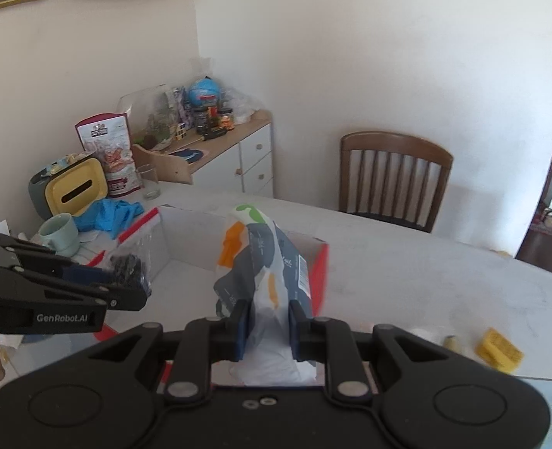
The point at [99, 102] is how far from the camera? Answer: 758 mm
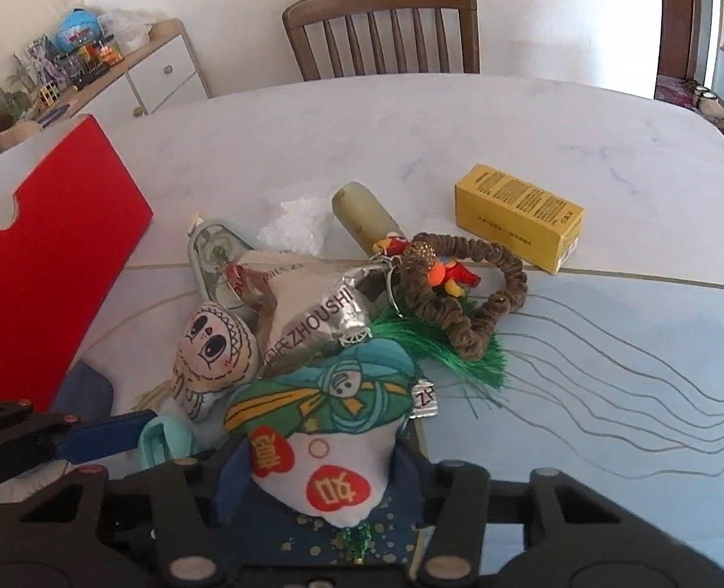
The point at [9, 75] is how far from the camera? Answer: 680 mm
